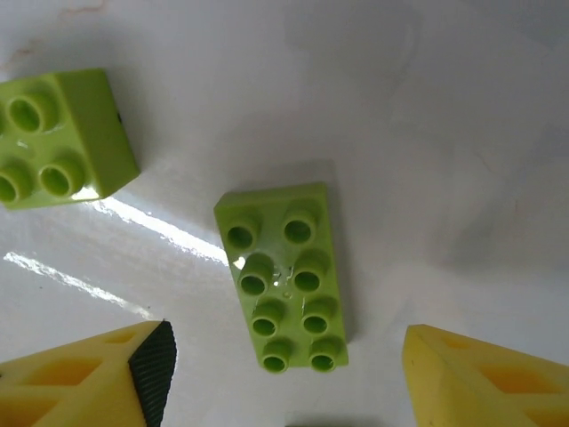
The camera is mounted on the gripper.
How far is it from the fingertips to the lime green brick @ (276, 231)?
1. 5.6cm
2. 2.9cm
2
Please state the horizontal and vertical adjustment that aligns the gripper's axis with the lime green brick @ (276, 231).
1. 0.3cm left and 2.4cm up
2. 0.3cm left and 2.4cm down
1
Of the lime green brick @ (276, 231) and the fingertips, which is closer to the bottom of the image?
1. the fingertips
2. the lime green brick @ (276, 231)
1
